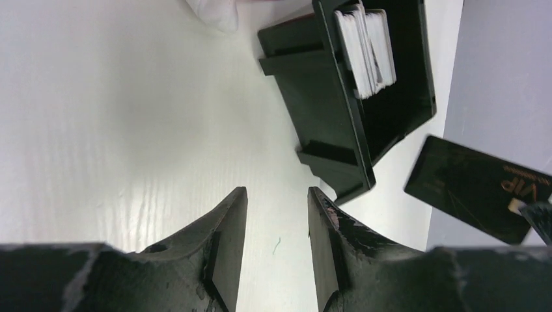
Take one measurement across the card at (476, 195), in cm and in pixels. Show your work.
Actual span ≈ 5.1 cm
Edge pixels: (465, 222), (494, 156)
Span in the image = sqrt((494 - 465)^2 + (222 - 156)^2) = 72 px
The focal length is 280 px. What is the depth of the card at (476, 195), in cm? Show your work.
Depth = focal length * actual span / span in the image = 280 * 5.1 / 72 = 19.8 cm
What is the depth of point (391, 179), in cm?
38.9
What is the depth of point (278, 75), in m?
0.23
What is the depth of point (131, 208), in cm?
18.1
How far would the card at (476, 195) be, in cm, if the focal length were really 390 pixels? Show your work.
Depth = focal length * actual span / span in the image = 390 * 5.1 / 72 = 27.6 cm
